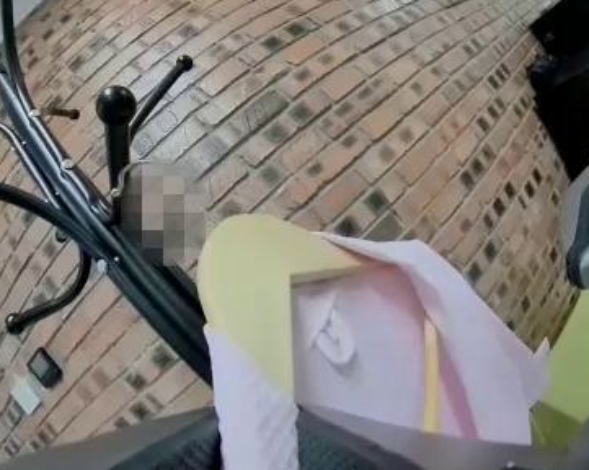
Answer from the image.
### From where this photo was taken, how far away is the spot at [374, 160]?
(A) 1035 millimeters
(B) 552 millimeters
B

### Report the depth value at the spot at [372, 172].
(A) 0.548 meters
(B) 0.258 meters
A

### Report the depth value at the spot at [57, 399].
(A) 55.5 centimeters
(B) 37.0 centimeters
B

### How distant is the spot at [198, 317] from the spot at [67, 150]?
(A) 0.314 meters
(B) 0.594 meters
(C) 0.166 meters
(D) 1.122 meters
B

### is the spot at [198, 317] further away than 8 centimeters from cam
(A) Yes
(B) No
A

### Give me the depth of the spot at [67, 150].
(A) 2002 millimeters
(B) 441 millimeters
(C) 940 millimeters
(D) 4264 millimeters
B

